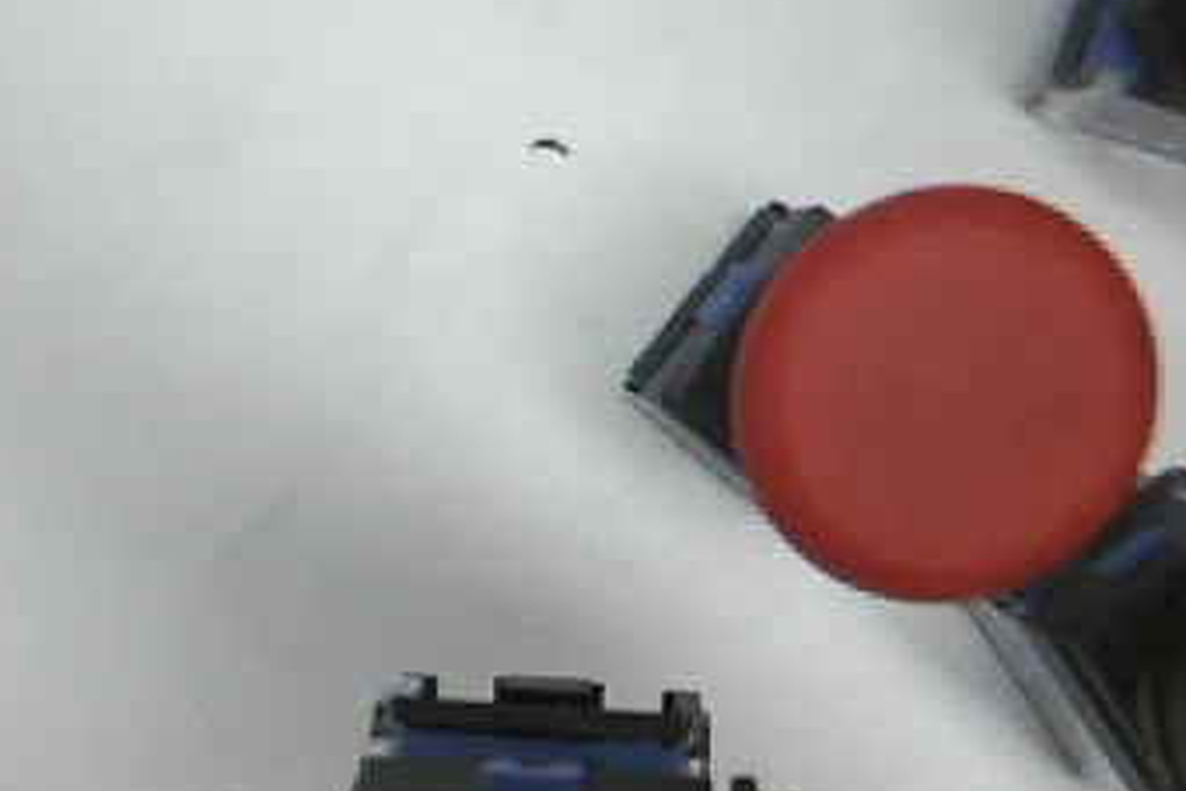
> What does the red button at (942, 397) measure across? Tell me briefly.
Width-wise, the red button at (942, 397) comes in at 1.5 in.
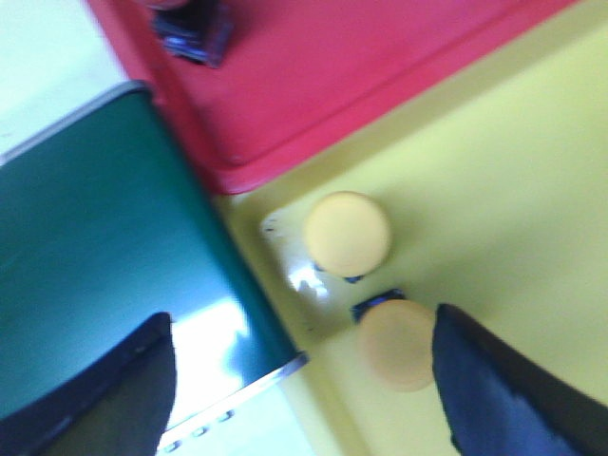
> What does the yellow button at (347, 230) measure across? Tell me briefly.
Width-wise, the yellow button at (347, 230) comes in at 1.5 in.
